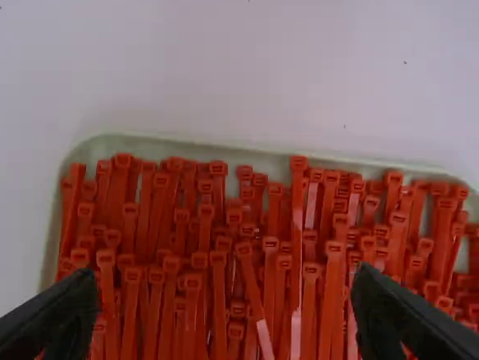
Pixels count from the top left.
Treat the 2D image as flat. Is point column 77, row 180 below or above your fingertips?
above
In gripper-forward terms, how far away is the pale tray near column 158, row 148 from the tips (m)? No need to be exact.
0.11m
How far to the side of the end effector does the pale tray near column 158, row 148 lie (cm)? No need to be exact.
left: 4cm
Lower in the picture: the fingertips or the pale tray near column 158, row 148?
the fingertips
